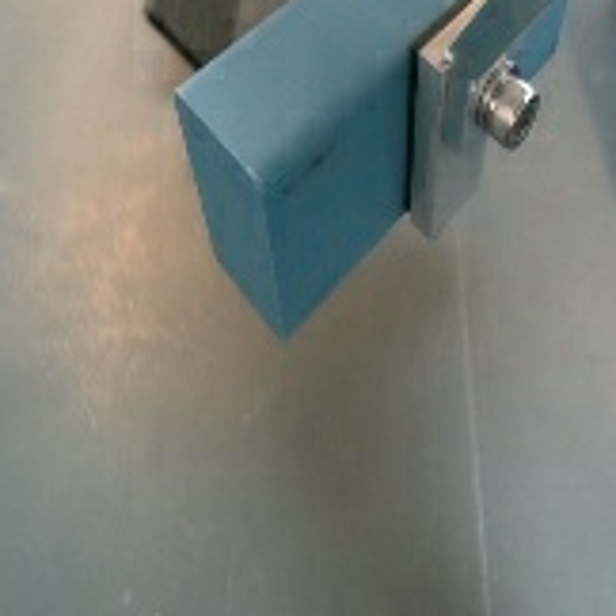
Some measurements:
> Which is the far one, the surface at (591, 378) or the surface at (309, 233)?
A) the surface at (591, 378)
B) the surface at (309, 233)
A)
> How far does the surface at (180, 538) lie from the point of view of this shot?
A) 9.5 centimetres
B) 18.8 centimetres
B)
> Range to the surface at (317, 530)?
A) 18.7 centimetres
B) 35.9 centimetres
A)
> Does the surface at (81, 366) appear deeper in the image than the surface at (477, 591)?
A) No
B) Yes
B)
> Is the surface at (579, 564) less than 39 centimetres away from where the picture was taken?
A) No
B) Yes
B)
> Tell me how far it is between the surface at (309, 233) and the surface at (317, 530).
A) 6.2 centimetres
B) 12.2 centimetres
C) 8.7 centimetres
C)
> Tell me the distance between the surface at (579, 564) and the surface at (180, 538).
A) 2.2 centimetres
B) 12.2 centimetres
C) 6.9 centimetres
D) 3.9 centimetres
B)
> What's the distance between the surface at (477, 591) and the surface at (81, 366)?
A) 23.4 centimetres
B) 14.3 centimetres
B)
